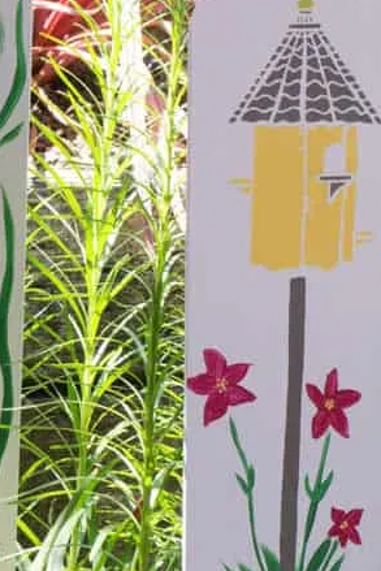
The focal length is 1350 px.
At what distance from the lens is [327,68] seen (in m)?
0.94

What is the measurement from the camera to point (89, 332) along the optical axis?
1055 millimetres

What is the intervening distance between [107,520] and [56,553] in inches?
15.9

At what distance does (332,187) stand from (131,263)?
0.64 m

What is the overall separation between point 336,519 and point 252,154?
0.27 metres

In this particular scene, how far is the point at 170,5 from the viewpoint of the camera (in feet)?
3.62

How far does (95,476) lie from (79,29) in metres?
0.92

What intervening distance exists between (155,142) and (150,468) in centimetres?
25

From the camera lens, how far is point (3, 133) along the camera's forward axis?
1.04m

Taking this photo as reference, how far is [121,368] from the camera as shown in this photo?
43.7 inches

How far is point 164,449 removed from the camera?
3.75 ft

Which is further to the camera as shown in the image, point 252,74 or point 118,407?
point 118,407

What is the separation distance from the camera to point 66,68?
1.81m

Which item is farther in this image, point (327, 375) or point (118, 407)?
point (118, 407)

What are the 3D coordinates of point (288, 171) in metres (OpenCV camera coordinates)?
(0.07, -0.08, 0.94)

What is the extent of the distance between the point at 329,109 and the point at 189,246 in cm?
14

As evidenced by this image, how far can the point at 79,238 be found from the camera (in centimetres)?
135

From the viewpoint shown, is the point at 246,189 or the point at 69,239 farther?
the point at 69,239

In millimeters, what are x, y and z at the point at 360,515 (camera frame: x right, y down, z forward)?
(122, 164, 997)

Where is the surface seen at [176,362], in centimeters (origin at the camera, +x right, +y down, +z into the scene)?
(-1, 7, 123)

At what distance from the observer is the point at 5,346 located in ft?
3.52
